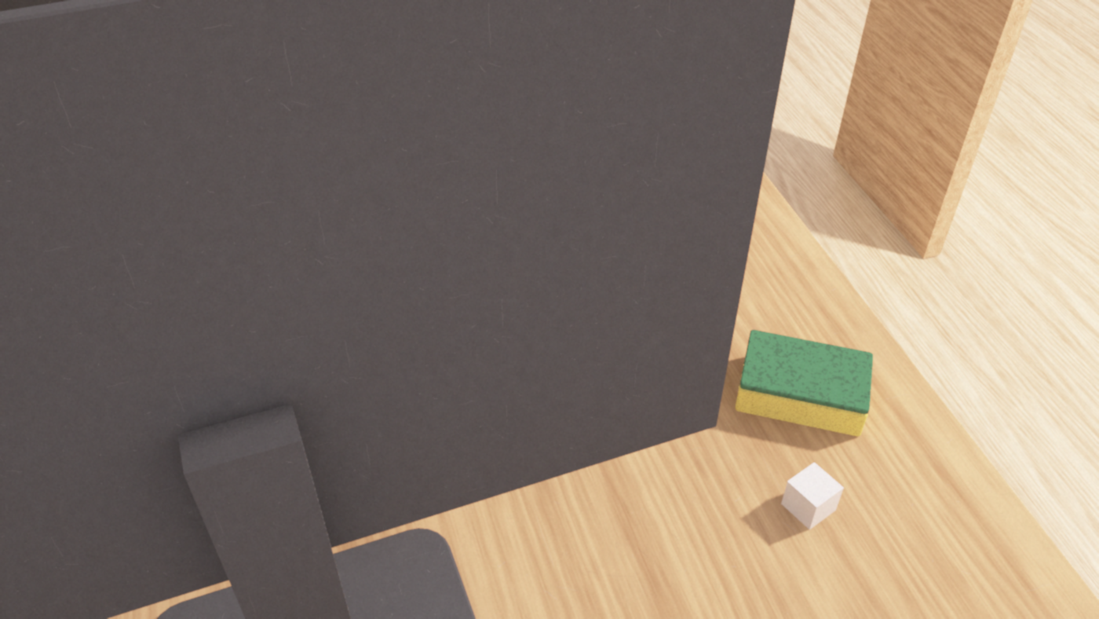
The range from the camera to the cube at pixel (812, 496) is 75.6 cm.
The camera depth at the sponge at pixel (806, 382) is 83.1 cm.
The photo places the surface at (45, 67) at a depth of 34.5 cm.
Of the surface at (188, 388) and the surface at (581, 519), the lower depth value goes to the surface at (188, 388).
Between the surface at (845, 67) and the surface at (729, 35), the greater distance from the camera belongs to the surface at (845, 67).
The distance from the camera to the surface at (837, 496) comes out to 76.5 cm.
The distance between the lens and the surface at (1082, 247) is 211.6 cm.
